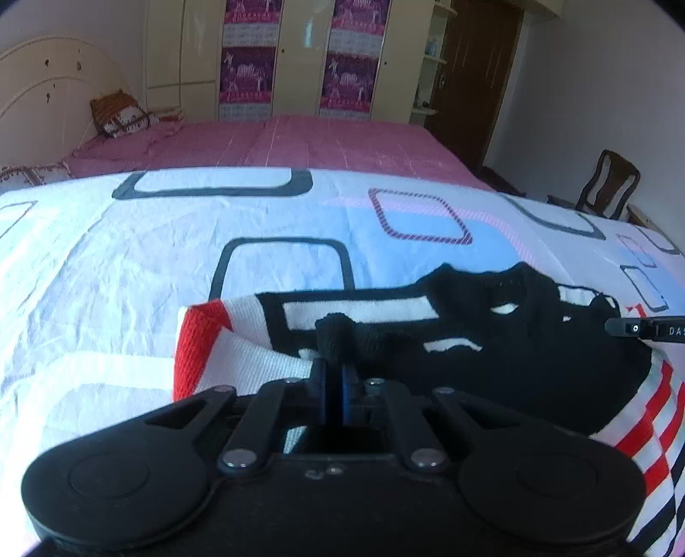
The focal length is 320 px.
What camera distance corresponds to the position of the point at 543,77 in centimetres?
202.2

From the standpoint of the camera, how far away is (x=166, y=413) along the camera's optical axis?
0.075 metres

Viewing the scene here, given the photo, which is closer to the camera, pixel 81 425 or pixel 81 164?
pixel 81 425

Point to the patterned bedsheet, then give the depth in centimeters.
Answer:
(129, 266), 22.1 centimeters

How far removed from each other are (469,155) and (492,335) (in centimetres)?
342.3

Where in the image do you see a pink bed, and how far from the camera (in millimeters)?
[278,142], 1206 millimeters

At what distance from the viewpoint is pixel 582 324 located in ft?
0.756

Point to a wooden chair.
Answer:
[608,184]

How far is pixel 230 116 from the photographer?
200.3 cm

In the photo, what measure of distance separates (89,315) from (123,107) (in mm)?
1732

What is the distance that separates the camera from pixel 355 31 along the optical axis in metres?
1.710

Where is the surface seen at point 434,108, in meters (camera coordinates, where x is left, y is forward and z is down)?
(-0.943, 2.570, -1.733)

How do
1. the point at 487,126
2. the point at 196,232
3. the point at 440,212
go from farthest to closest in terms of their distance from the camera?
the point at 487,126
the point at 440,212
the point at 196,232

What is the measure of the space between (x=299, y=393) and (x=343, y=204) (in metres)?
0.270

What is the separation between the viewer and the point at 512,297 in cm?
25.0

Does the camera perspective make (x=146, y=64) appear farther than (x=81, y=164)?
Yes

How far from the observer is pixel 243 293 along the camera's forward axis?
22.0 centimetres

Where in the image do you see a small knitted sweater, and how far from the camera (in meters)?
(492, 343), 0.209 meters

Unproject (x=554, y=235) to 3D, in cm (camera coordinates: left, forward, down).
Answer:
(-32.4, 38.5, -8.2)

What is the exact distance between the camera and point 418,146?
55.62 inches

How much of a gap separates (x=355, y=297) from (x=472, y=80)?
3298mm
